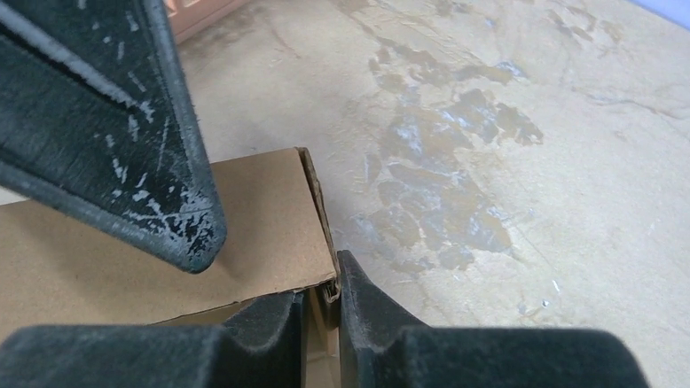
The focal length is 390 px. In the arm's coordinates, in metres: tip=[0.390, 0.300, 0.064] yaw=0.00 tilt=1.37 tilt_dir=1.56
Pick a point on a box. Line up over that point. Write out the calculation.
Box: at (39, 270)
Going straight down, the gripper lands at: (323, 258)
Gap right in the image ~ -0.076 m
Gap up in the image ~ -0.022 m
Image right, in the arm's axes = (cos(yaw), sin(yaw)) = (cos(0.00), sin(0.00)) = (1.000, 0.000)
Image up, in the arm's axes = (-sin(yaw), cos(yaw)) = (0.000, 1.000)
Move = gap right * image right + gap up * image up = -0.076 * (1.000, 0.000) + (-0.022) * (0.000, 1.000) = (-0.076, -0.022) m
Target = tip + move = (0.390, 0.300) + (-0.076, -0.022) = (0.314, 0.278) m
Distance to move = sqrt((-0.076)**2 + (-0.022)**2) = 0.079 m
Lined up already (within 0.02 m)? 0.079 >= 0.02, so no
